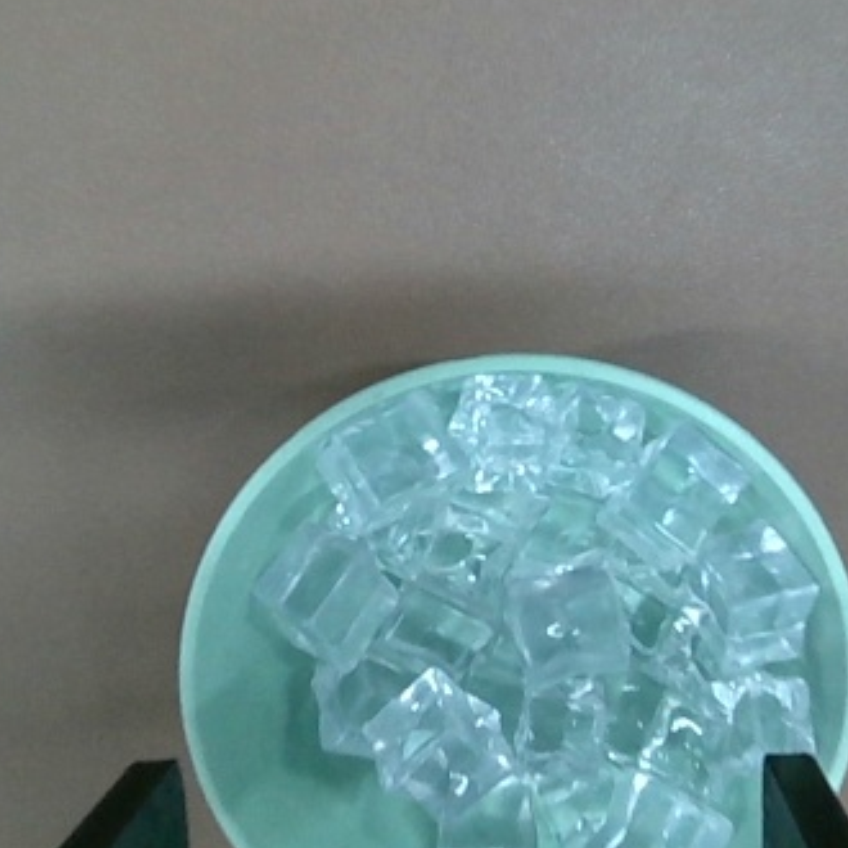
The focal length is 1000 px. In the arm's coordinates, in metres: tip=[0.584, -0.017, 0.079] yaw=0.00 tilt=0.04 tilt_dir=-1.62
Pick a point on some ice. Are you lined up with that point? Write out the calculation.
Ice: at (551, 630)
Spot straight below the gripper: (488, 661)
Offset right in the picture ≈ 0.013 m
Offset up in the picture ≈ 0.007 m
Picture right, in the arm's axes = (cos(yaw), sin(yaw)) = (cos(0.00), sin(0.00)) = (1.000, 0.000)
Picture up, in the arm's axes = (-sin(yaw), cos(yaw)) = (0.000, 1.000)
Move = offset right · picture right + offset up · picture up = 0.013 · (1.000, 0.000) + 0.007 · (0.000, 1.000) = (0.013, 0.007) m
Target = tip + move = (0.584, -0.017) + (0.013, 0.007) = (0.597, -0.010) m
Distance to move = √(0.013² + 0.007²) = 0.015 m
Lined up (within 0.02 m)? 0.015 < 0.02, so yes
